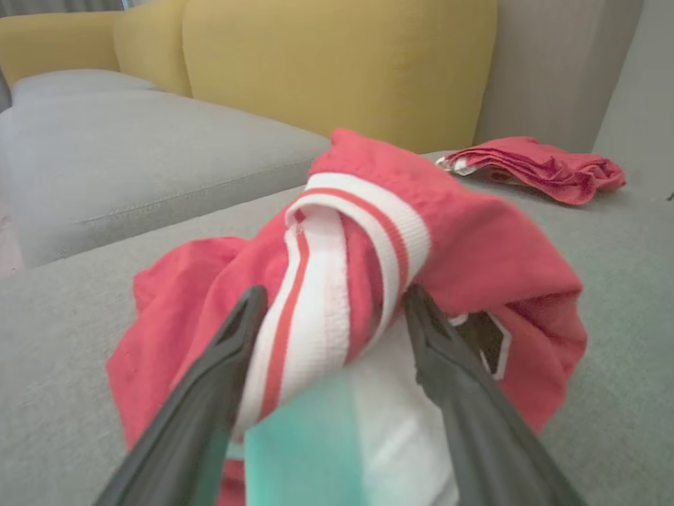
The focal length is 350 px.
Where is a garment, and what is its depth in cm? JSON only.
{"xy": [512, 160], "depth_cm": 36.3}
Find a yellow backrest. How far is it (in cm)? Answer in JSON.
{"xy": [366, 65], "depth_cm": 65.8}
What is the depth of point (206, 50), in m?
1.17
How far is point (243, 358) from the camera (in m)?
0.08
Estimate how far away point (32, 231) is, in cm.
44.3
